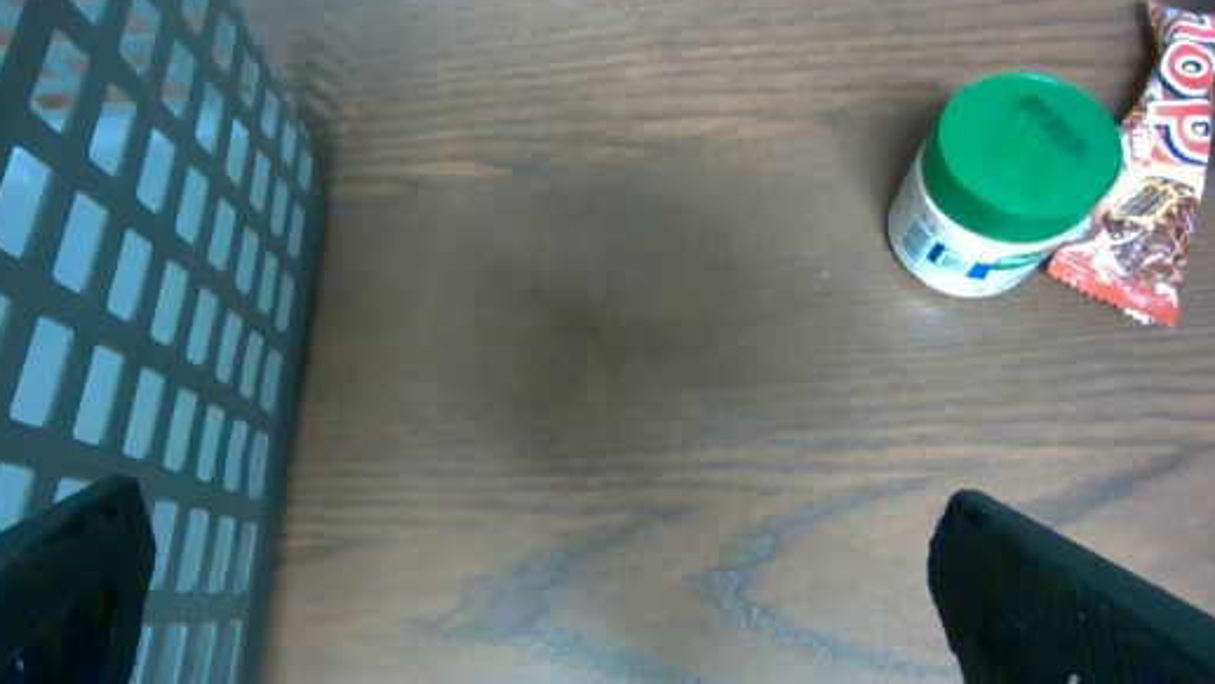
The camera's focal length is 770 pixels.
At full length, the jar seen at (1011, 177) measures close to 3.9 inches.
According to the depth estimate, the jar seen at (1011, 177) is 11.3 inches from the camera.
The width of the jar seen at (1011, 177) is 2.5 inches.
